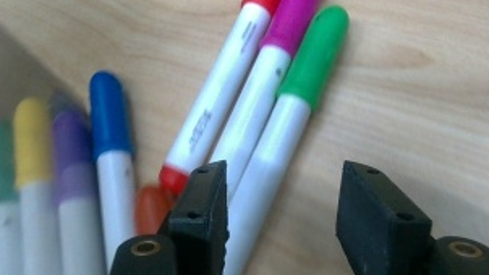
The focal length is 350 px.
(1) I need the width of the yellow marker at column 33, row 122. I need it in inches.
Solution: 0.6 inches
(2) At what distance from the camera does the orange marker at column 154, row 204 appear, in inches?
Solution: 5.6 inches
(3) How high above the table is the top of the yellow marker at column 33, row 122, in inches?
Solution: 0.9 inches
